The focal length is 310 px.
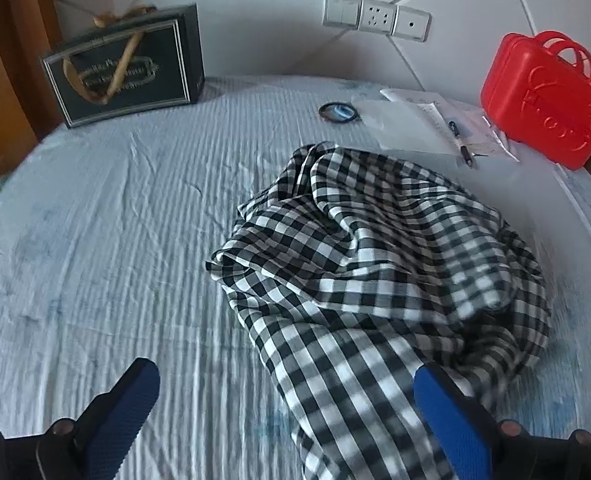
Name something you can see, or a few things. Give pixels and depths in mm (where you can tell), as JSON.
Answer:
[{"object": "dark gift box", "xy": [124, 67], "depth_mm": 384}, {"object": "small ring", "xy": [338, 113]}, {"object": "red plastic case", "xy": [543, 96]}, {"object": "pen", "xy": [460, 143], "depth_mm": 481}, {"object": "black-and-white checked garment", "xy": [378, 286], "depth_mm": 204}, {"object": "pale blue striped cloth", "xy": [84, 246], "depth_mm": 312}]

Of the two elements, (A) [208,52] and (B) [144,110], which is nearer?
(B) [144,110]

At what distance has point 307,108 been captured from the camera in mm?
499

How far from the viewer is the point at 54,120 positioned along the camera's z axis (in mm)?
567

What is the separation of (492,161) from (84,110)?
756mm

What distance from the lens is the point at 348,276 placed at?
214mm

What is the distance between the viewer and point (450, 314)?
0.674ft

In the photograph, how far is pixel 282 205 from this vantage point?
10.74 inches

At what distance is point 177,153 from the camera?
413 millimetres

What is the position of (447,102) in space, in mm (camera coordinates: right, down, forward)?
(342, -318, 587)

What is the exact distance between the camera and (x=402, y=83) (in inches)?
27.53

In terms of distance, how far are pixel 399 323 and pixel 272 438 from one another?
0.140 meters

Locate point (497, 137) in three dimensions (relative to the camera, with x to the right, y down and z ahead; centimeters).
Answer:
(42.6, -22.8, 52.6)

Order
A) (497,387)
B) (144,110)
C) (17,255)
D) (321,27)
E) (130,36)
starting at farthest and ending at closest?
1. (321,27)
2. (144,110)
3. (130,36)
4. (17,255)
5. (497,387)

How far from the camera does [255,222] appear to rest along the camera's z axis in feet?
0.862

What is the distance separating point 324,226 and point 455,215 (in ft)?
0.440

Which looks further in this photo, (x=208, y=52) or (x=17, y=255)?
(x=208, y=52)

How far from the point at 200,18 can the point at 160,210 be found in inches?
20.02
